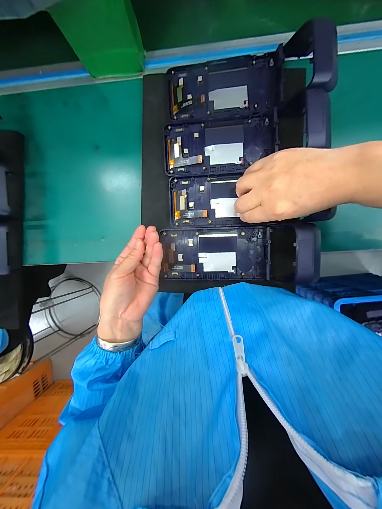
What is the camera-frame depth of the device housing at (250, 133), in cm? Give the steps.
Opposite edges: (165, 159), (330, 117)
Physical size across the view ≈ 23.6 cm
Size in pixels = √((330 − 165)² + (159 − 117)²) = 170 px
Focal length ≈ 180 px
Depth = focal length × physical size ÷ size in pixels = 180 × 23.6 ÷ 170 = 25.0 cm
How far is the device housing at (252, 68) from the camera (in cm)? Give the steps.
Opposite edges: (170, 107), (337, 49)
Physical size across the view ≈ 24.0 cm
Size in pixels = √((337 − 170)² + (107 − 49)²) = 177 px
Depth = focal length × physical size ÷ size in pixels = 180 × 24.0 ÷ 177 = 24.4 cm
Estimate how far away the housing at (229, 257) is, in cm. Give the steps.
Opposite edges: (162, 261), (320, 254)
Physical size across the view ≈ 22.6 cm
Size in pixels = √((320 − 162)² + (261 − 254)²) = 158 px
Depth = focal length × physical size ÷ size in pixels = 180 × 22.6 ÷ 158 = 25.7 cm
